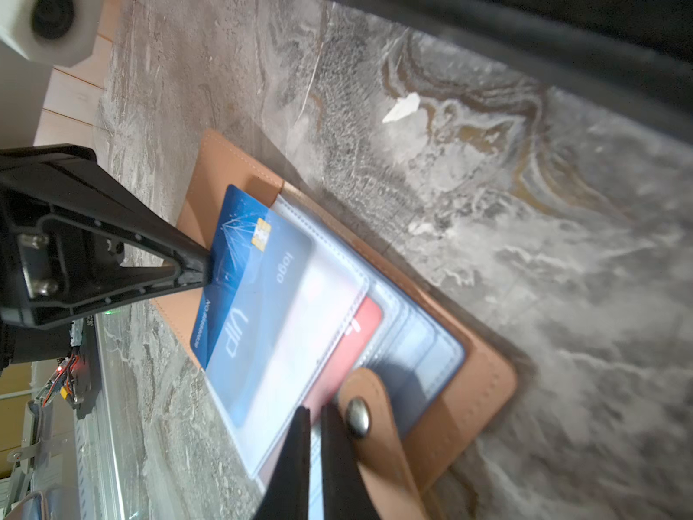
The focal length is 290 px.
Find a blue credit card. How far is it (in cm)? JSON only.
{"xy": [262, 250], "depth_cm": 11.7}
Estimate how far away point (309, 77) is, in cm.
12.7
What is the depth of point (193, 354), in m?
0.152
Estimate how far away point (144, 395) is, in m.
0.226
